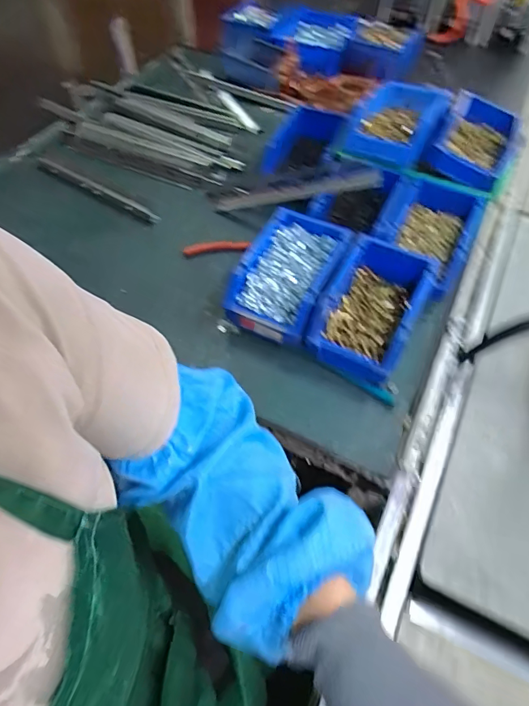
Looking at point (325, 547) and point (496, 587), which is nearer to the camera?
point (325, 547)

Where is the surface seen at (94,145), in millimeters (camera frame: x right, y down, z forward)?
(-304, -371, 779)

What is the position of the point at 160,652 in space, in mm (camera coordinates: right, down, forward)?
(-87, 248, 361)

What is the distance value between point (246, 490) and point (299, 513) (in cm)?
3.8

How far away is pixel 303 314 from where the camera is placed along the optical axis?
19.80 inches

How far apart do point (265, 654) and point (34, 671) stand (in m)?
0.13

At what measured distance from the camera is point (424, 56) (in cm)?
109.9

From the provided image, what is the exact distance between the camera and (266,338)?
1.725ft

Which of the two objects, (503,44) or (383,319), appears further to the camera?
(503,44)

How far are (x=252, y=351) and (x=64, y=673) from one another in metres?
0.37

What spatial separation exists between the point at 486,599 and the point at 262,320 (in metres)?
0.35

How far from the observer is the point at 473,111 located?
0.67m

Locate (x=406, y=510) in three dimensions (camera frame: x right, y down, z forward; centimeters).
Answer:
(14.5, 16.2, 44.6)

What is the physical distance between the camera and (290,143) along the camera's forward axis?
0.79 meters

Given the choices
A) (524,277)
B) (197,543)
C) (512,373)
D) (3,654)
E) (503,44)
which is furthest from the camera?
(503,44)

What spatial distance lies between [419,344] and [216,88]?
2.395ft

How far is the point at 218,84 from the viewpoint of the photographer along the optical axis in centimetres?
91.4

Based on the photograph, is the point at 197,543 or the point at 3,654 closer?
the point at 3,654

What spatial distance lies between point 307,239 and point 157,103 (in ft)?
1.71

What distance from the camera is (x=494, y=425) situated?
500 mm

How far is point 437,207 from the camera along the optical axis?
630 mm

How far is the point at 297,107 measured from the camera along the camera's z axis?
824mm

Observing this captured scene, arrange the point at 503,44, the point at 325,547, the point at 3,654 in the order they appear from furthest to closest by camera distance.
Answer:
the point at 503,44 > the point at 325,547 > the point at 3,654
